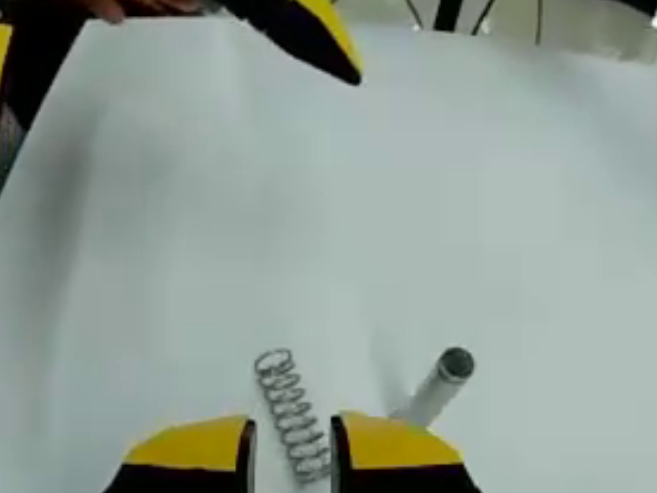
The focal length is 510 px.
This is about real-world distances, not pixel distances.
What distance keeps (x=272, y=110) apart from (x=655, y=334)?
0.914 ft

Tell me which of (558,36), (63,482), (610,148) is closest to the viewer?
(63,482)

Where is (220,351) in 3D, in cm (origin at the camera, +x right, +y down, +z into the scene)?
(-4.3, 4.3, 20.0)

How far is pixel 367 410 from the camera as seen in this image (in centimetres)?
19.2

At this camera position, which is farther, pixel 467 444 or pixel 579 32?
pixel 579 32

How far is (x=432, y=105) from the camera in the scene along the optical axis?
364 mm

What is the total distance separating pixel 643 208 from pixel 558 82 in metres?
0.179

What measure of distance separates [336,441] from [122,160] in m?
0.226

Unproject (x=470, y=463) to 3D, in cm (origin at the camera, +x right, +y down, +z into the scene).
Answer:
(5.7, 8.6, 18.2)

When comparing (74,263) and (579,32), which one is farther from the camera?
(579,32)

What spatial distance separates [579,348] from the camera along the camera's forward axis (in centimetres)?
22.7

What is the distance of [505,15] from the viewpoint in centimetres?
289.0

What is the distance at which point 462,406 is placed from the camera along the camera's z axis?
0.655ft

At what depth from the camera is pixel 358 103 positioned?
349 mm

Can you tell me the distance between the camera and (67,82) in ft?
1.052

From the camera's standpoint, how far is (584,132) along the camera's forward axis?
1.250ft

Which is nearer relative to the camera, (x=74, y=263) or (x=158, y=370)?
(x=158, y=370)

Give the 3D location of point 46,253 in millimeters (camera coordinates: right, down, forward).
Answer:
(-135, 6, 217)

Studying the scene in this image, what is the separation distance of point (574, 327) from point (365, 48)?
0.962 ft

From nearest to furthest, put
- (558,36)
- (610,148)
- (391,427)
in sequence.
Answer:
(391,427), (610,148), (558,36)

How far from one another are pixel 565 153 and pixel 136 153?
30.3cm

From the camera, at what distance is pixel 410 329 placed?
223mm

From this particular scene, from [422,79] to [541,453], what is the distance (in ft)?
0.991
